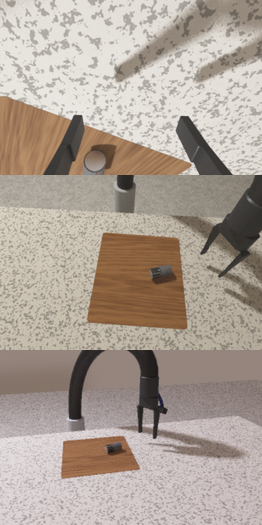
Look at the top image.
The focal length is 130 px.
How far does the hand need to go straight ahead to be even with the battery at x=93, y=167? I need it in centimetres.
The battery at x=93, y=167 is 2.1 centimetres ahead.
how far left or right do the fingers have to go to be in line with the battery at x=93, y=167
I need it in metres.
Best guess: 0.044 metres to the left.
